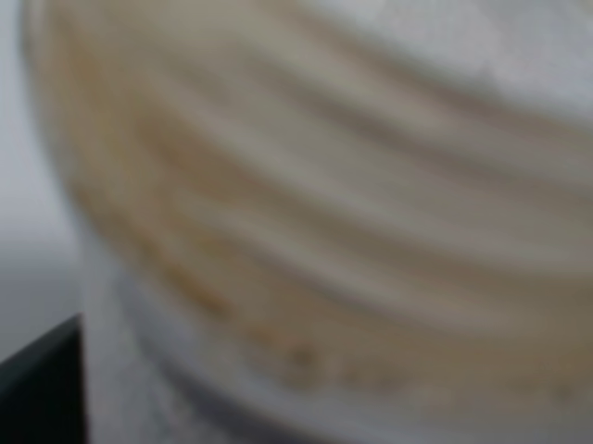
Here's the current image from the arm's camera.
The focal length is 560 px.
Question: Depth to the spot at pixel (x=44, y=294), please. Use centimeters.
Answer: 13 cm.

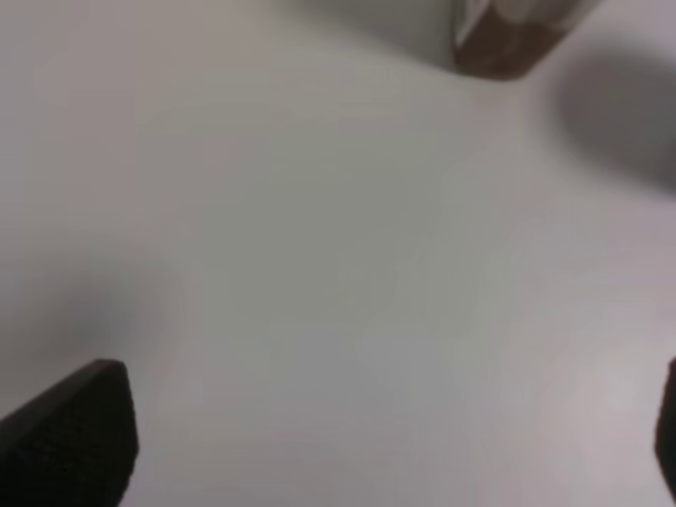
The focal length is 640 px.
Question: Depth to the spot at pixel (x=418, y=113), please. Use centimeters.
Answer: 28 cm.

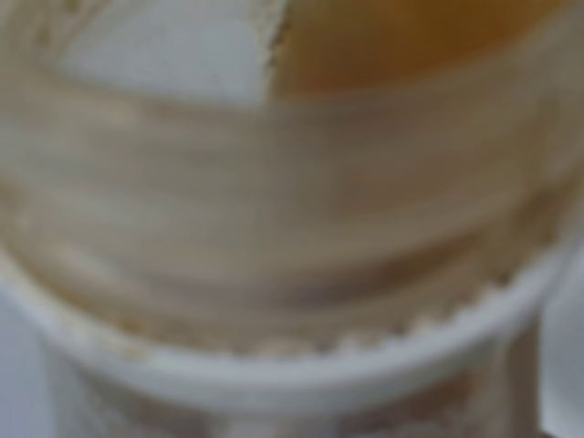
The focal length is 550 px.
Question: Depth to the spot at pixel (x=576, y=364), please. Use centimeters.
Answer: 18 cm.

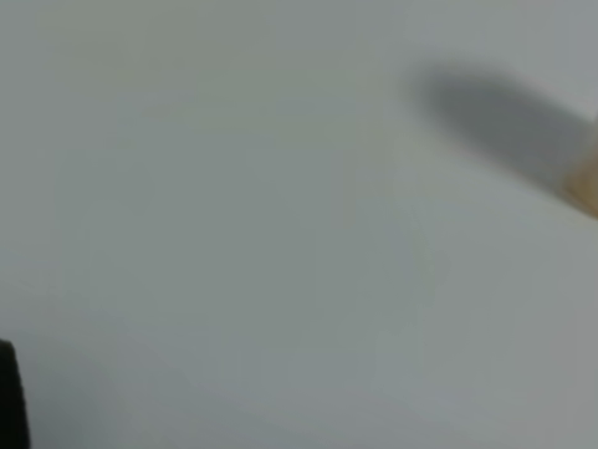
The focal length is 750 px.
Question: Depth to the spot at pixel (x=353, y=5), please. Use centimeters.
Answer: 52 cm.

